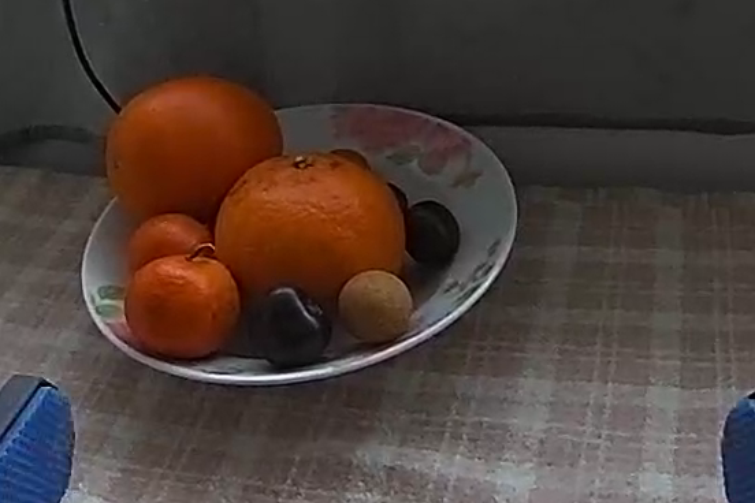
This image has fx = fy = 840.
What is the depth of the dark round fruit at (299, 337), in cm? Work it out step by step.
Physical size ≈ 2.8 cm
Endpoints: (258, 302), (322, 357)
Size in the image = sqrt((322 - 258)^2 + (357 - 302)^2) = 84 px
Distance = focal length * physical size / size in the image = 840 * 2.8 / 84 = 28.0 cm
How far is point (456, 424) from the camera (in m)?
0.281
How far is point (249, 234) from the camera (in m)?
0.296
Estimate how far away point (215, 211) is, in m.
0.334
